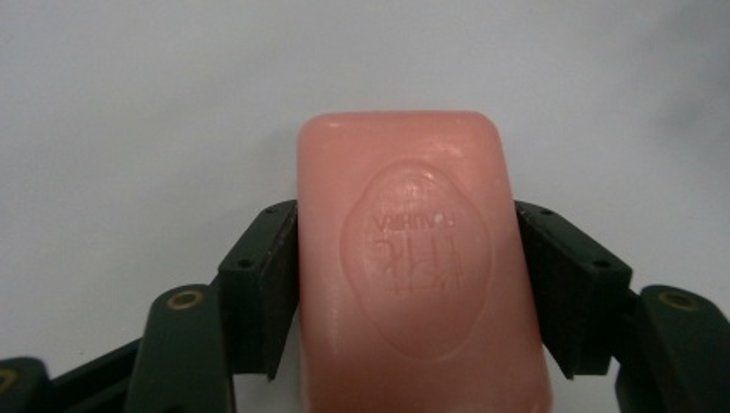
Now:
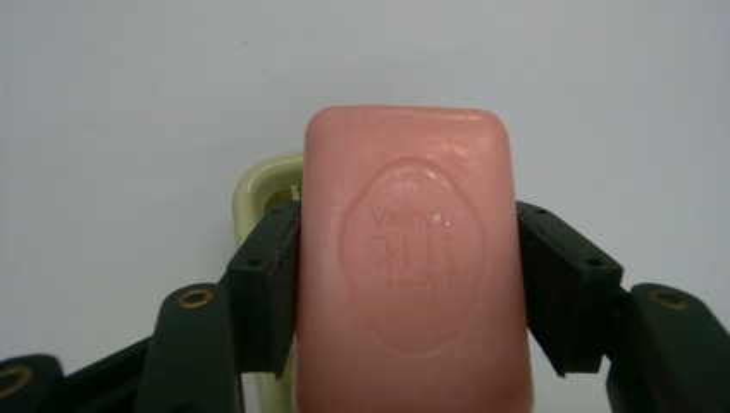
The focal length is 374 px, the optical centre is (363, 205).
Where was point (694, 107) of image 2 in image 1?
[73, 15]
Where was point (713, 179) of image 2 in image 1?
[66, 142]
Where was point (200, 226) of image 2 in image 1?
out of view
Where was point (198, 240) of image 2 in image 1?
out of view
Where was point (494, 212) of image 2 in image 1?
moved
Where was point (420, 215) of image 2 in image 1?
moved
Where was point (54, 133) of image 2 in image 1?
out of view
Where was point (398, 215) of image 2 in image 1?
moved
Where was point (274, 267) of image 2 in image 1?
on the gripper
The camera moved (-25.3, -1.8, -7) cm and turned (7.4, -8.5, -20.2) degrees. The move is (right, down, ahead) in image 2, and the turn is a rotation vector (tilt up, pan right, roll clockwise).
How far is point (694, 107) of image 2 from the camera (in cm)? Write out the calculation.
In image 1: (73, 15)
Lens distortion: small
With the camera's turn undone = (73, 15) rotated by (-7.4, 8.5, 20.2) degrees = (228, 18)
Parallax in x = 228 - 694 = -466 px
Pixels from centre = 228 - 363 = -135 px
Depth = (focal length * move right - pixels from centre * move ahead) / parallax = (374 * (-25.3) - (-135) * (-7)) / (-466) = (-9462.2 - 945) / (-466) = -10407.2 / (-466) = 22.3 cm
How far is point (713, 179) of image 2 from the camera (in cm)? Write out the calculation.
In image 1: (66, 142)
Lens distortion: small
With the camera's turn undone = (66, 142) rotated by (-7.4, 8.5, 20.2) degrees = (179, 116)
Parallax in x = 179 - 713 = -534 px
Pixels from centre = 179 - 363 = -184 px
Depth = (focal length * move right - pixels from centre * move ahead) / parallax = (374 * (-25.3) - (-184) * (-7)) / (-534) = (-9462.2 - 1288) / (-534) = -10750.2 / (-534) = 20.1 cm
